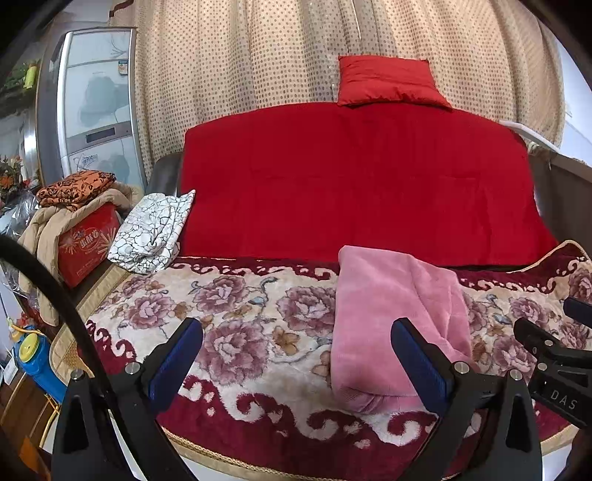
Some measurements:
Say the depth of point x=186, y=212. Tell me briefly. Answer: Maybe 72.6 cm.
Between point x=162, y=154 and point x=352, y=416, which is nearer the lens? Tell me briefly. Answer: point x=352, y=416
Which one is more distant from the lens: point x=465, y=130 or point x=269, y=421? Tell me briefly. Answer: Probably point x=465, y=130.
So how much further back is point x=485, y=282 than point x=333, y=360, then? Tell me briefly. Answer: By about 15.9 cm.
